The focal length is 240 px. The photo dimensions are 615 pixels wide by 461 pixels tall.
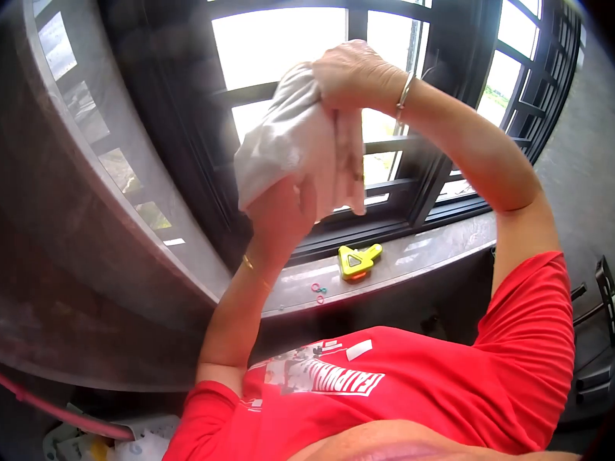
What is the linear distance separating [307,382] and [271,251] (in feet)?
0.582

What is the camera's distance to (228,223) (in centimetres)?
47.3

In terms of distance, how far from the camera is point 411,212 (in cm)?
62.1

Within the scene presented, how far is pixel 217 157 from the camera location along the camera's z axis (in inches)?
14.92

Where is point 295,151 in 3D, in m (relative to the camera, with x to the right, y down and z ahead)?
(-0.012, -0.085, 0.246)

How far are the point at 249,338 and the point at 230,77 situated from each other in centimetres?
43.4

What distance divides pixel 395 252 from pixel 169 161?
23.33 inches

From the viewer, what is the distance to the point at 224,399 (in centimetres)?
21.2

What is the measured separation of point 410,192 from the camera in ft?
1.883

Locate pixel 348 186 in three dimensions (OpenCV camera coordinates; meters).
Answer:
(0.068, -0.072, 0.385)

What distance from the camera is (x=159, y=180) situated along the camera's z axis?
0.269 metres

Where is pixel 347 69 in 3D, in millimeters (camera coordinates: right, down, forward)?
(44, -167, 202)

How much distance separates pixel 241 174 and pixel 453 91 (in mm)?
378

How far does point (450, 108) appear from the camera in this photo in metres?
0.180

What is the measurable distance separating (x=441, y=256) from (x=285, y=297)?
0.474 m

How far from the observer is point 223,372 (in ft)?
0.914

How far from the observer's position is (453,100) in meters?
0.178

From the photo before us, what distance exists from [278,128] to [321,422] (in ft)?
0.965
